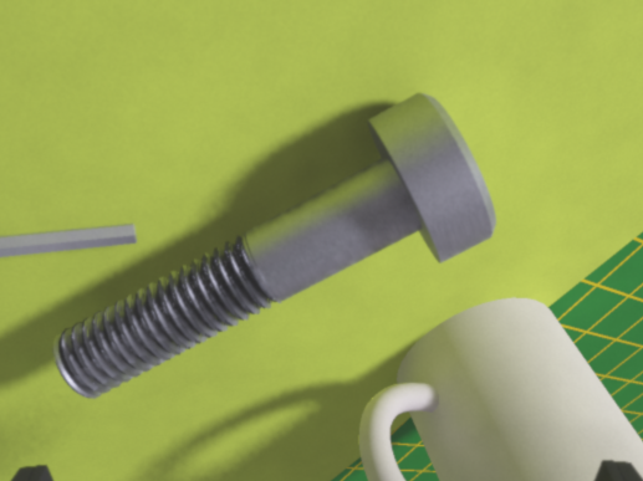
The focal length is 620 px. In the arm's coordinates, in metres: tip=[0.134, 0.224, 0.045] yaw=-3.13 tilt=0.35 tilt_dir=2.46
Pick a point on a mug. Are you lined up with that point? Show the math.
Mug: at (510, 450)
Where the gripper would land: (256, 267)
Gap right in the image ≈ 0.068 m
Gap up in the image ≈ -0.075 m
Image right, in the arm's axes = (cos(yaw), sin(yaw)) = (cos(-3.13), sin(-3.13)) = (-1.000, -0.012)
Image up, in the arm's axes = (-sin(yaw), cos(yaw)) = (0.012, -1.000)
Move = gap right × image right + gap up × image up = 0.068 × (-1.000, -0.012) + (-0.075) × (0.012, -1.000) = (-0.069, 0.074) m
Goal = tip + move = (0.134, 0.224) + (-0.069, 0.074) = (0.065, 0.298) m
Distance to move = √((-0.069)² + 0.074²) = 0.101 m
Lined up (within 0.02 m)? 0.101 ≥ 0.02, so no
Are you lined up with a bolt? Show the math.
Bolt: at (295, 249)
Where the gripper would land: (256, 267)
Gap right in the image ≈ 0.010 m
Gap up in the image ≈ 0.004 m
Image right, in the arm's axes = (cos(yaw), sin(yaw)) = (cos(-3.13), sin(-3.13)) = (-1.000, -0.012)
Image up, in the arm's axes = (-sin(yaw), cos(yaw)) = (0.012, -1.000)
Move = gap right × image right + gap up × image up = 0.010 × (-1.000, -0.012) + 0.004 × (0.012, -1.000) = (-0.010, -0.004) m
Goal = tip + move = (0.134, 0.224) + (-0.010, -0.004) = (0.124, 0.220) m
Distance to move = √((-0.010)² + (-0.004)²) = 0.011 m
Lined up (within 0.02 m)? 0.011 < 0.02, so yes
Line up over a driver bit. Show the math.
Driver bit: at (20, 244)
Where the gripper would land: (256, 267)
Gap right in the image ≈ -0.052 m
Gap up in the image ≈ 0.004 m
Image right, in the arm's axes = (cos(yaw), sin(yaw)) = (cos(-3.13), sin(-3.13)) = (-1.000, -0.012)
Image up, in the arm's axes = (-sin(yaw), cos(yaw)) = (0.012, -1.000)
Move = gap right × image right + gap up × image up = -0.052 × (-1.000, -0.012) + 0.004 × (0.012, -1.000) = (0.052, -0.003) m
Goal = tip + move = (0.134, 0.224) + (0.052, -0.003) = (0.186, 0.221) m
Distance to move = √(0.052² + (-0.003)²) = 0.052 m
Lined up before the move (within 0.02 m)? 0.052 ≥ 0.02, so no
